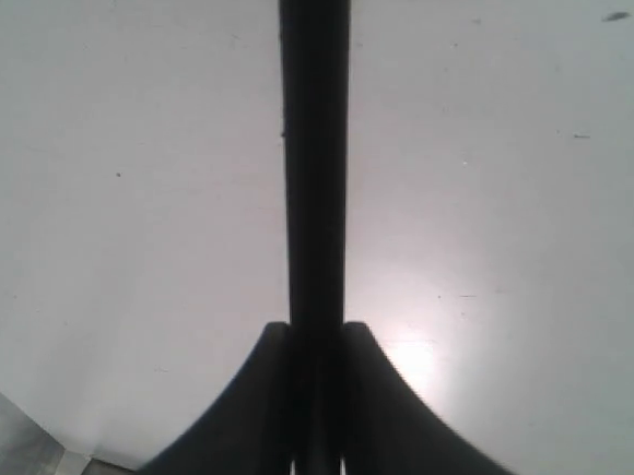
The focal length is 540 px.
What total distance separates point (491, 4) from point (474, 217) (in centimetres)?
8.7

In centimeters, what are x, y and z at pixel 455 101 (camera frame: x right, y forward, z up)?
(4.6, 17.8, 4.5)

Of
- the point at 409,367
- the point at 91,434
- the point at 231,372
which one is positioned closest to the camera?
the point at 409,367

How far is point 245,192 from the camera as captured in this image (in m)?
0.244

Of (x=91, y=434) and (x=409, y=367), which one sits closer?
(x=409, y=367)

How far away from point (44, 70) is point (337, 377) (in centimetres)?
19.3

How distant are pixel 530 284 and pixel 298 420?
0.156m

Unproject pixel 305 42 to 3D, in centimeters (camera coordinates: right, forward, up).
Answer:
(-0.2, 8.1, 3.0)

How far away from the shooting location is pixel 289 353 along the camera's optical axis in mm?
102

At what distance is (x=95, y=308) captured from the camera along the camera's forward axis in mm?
395

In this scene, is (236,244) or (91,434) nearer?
(236,244)

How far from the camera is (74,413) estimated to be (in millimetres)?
653

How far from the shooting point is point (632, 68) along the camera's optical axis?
6.04 inches

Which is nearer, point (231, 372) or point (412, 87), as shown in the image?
point (412, 87)

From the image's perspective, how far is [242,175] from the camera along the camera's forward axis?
236mm

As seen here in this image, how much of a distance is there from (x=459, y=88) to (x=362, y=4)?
0.041 m

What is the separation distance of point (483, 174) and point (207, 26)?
4.39 inches

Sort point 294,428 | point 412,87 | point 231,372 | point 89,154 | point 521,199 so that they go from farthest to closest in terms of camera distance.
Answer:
point 231,372, point 89,154, point 521,199, point 412,87, point 294,428

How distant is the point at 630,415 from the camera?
29.1 cm

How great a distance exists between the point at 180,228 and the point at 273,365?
200 millimetres

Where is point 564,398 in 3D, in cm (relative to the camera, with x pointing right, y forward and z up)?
(13.3, 29.7, -8.6)

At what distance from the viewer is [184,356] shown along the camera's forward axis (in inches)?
16.22

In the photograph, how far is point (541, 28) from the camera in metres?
0.152
